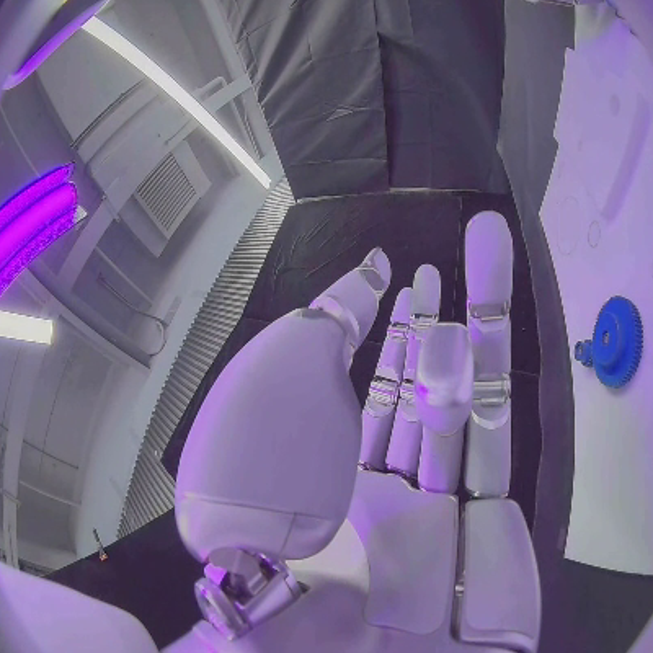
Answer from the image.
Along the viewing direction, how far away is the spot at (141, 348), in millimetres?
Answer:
It's 1255 millimetres away.
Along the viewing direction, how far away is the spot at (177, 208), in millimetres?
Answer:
It's 1481 millimetres away.
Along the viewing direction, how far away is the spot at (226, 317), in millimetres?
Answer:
It's 1221 millimetres away.
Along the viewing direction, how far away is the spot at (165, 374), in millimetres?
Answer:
It's 1276 millimetres away.
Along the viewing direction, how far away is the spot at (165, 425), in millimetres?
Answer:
It's 1059 millimetres away.
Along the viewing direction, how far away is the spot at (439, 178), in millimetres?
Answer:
It's 994 millimetres away.
